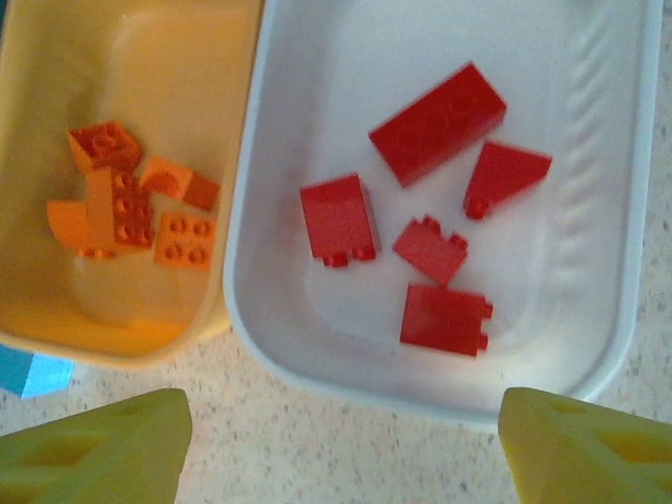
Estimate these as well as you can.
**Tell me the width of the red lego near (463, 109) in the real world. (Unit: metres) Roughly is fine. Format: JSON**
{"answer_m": 0.03}

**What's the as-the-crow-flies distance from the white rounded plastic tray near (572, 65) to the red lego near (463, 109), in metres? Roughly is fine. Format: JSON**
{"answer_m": 0.07}

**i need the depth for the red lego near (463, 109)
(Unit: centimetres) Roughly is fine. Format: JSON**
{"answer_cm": 20}

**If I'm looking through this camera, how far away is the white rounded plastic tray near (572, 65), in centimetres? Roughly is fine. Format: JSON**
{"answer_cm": 21}

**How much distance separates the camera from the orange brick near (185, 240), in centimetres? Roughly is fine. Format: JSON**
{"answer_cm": 24}

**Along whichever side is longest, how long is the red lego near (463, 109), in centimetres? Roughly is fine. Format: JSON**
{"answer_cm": 6}

